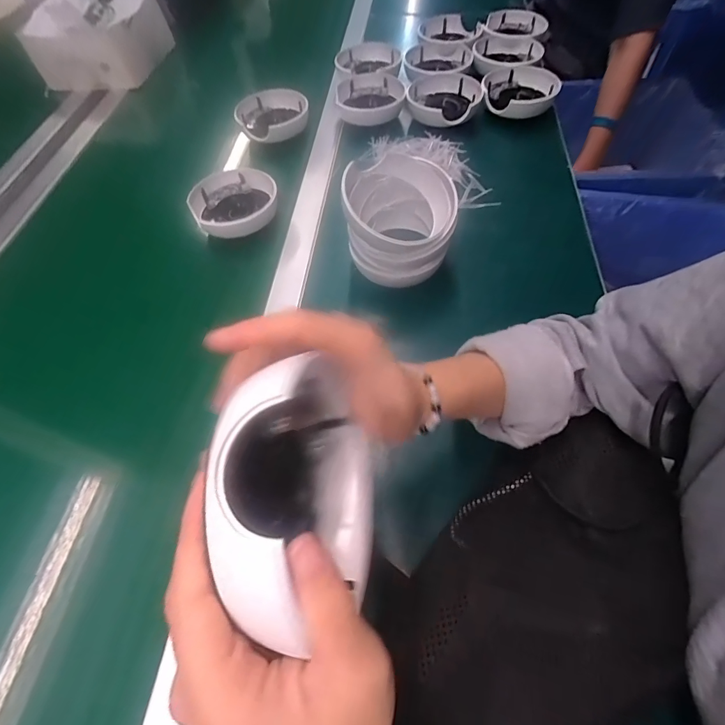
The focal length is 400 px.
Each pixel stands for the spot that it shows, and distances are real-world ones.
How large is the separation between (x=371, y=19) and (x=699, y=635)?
1.203 m

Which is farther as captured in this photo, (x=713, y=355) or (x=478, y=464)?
(x=478, y=464)

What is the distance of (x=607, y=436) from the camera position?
0.321 m

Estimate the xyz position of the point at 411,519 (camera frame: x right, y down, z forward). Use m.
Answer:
(0.046, 0.147, 0.373)

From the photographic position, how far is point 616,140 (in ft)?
3.067

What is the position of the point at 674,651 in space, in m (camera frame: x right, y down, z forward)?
(0.184, 0.170, 0.234)

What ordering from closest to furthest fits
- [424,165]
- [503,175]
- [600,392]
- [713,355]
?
[713,355]
[600,392]
[424,165]
[503,175]

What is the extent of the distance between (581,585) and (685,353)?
0.526 feet

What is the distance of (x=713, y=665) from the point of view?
208 mm

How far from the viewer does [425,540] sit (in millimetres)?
365

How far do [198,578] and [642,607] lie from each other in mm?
270

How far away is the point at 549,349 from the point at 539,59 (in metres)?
0.638

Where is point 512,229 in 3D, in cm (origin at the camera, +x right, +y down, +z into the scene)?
(20.9, -18.5, 55.0)

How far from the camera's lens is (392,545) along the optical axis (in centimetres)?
36.3

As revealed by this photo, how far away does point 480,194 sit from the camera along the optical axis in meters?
0.554

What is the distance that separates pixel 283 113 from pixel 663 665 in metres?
0.804

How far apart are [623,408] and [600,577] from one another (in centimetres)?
11.8

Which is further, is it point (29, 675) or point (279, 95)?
point (279, 95)

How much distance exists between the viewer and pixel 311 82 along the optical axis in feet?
4.744

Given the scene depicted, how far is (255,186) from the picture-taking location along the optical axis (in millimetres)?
560

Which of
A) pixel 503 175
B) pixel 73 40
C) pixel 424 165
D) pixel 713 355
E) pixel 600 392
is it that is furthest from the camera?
pixel 73 40

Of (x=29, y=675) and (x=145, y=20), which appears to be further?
(x=145, y=20)

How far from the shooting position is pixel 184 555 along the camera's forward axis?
0.410 ft
